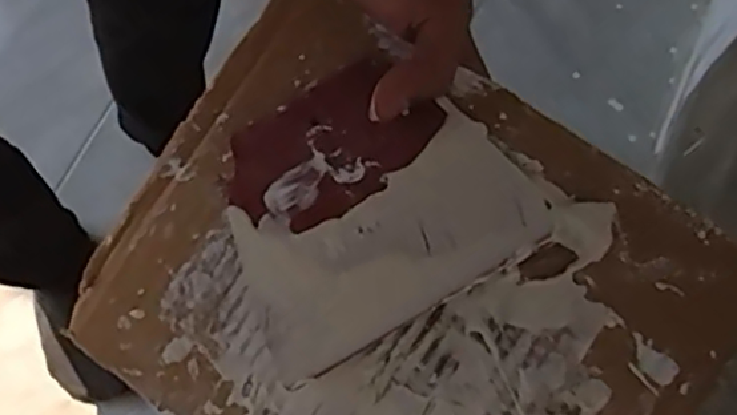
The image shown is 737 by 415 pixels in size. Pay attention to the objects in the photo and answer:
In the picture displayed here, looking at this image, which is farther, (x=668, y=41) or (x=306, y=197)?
(x=668, y=41)

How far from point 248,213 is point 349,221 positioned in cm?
4.3

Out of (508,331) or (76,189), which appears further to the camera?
(76,189)

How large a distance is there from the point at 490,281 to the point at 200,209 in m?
0.13

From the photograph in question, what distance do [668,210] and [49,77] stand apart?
1.03 metres

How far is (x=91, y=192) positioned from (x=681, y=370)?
884 mm

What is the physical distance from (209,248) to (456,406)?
122 mm

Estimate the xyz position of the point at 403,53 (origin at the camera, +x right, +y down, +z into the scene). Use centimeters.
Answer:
(1.5, -6.6, 34.0)

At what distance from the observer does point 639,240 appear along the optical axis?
1.044ft

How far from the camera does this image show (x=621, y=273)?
1.043ft

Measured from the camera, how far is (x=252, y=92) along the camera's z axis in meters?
0.34

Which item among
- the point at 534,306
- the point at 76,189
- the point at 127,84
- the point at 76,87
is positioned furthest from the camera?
the point at 76,87

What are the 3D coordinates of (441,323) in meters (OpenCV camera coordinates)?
(0.029, 0.047, 0.320)

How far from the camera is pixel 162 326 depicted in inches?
13.22

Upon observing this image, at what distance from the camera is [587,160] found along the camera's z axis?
1.058ft

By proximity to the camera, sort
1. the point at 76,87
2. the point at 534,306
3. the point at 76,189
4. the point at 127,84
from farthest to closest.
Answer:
1. the point at 76,87
2. the point at 76,189
3. the point at 127,84
4. the point at 534,306

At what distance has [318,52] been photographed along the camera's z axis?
0.34m

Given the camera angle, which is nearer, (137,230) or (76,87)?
(137,230)

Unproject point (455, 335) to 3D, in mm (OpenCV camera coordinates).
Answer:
(35, 52, 320)

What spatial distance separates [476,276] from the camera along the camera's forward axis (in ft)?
1.02

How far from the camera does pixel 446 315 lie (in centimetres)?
31.9

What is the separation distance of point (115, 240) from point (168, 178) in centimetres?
3.6

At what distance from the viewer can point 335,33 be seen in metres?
0.34
